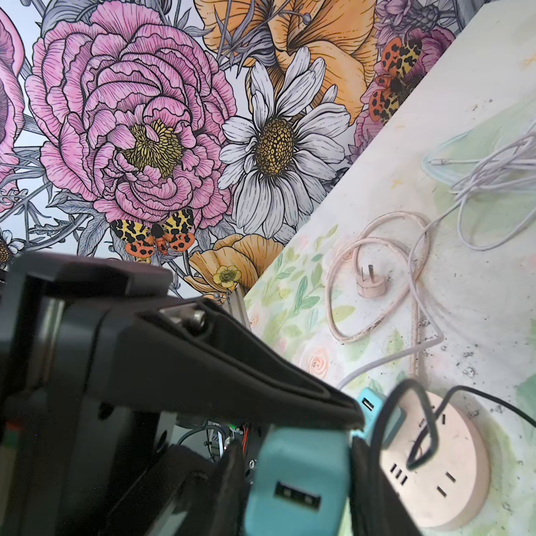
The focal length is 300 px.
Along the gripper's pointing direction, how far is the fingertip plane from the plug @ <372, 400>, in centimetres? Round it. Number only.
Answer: 13
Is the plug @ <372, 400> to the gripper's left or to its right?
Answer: right
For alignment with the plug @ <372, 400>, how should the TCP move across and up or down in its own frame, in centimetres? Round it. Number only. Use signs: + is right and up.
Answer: (7, -11)
